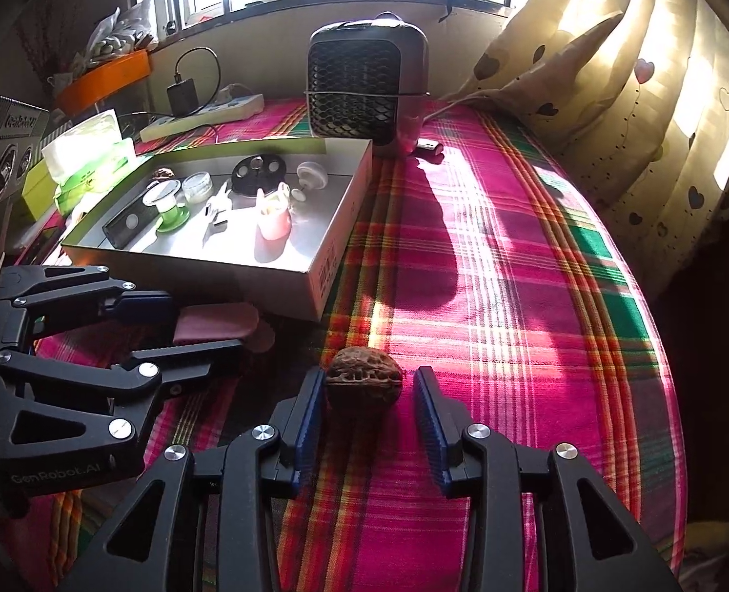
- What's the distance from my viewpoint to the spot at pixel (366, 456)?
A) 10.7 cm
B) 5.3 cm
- A) 10.7 cm
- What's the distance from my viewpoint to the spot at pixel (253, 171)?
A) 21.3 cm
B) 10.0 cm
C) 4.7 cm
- A) 21.3 cm
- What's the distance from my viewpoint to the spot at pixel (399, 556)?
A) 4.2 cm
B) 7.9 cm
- B) 7.9 cm
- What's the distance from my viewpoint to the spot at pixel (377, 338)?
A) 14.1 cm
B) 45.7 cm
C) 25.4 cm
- A) 14.1 cm
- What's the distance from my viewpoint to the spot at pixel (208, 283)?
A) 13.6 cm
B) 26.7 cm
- A) 13.6 cm
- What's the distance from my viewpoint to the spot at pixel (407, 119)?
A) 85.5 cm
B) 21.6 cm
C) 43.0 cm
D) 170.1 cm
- B) 21.6 cm
